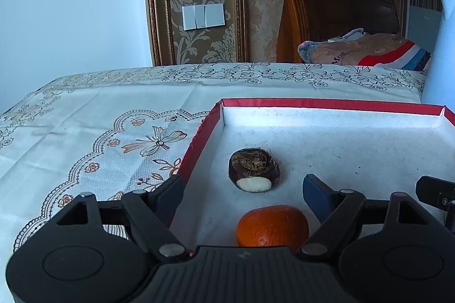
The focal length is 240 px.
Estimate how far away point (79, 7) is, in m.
0.609
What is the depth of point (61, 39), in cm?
62.2
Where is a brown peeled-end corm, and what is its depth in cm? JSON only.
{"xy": [254, 170], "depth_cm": 18.8}
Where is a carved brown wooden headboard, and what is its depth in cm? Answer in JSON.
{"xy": [324, 6], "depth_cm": 116.8}
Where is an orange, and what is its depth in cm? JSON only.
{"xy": [270, 225], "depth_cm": 12.4}
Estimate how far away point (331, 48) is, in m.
1.001
